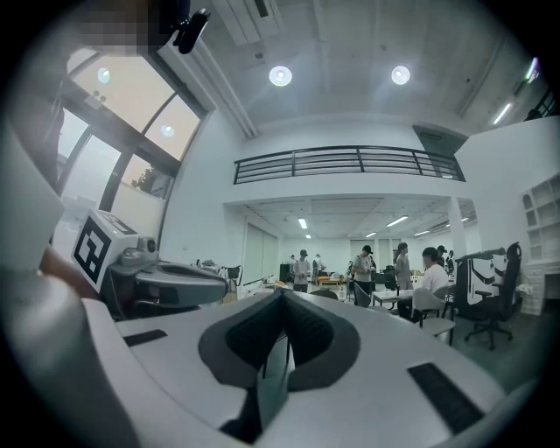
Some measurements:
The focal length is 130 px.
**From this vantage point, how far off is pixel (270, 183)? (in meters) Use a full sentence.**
Pixel (270, 183) is at a depth of 3.04 meters.

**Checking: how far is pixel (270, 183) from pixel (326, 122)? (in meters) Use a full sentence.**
Measured point to point, pixel (270, 183) and pixel (326, 122) are 2.92 meters apart.

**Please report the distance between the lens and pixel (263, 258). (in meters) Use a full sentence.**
Measured from the camera, pixel (263, 258) is 5.81 meters away.

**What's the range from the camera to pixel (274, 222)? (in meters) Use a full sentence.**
From the viewpoint of this photo, pixel (274, 222) is 5.92 meters away.

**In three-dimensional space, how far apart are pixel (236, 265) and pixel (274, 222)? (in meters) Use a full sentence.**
The distance of pixel (236, 265) from pixel (274, 222) is about 2.69 meters.

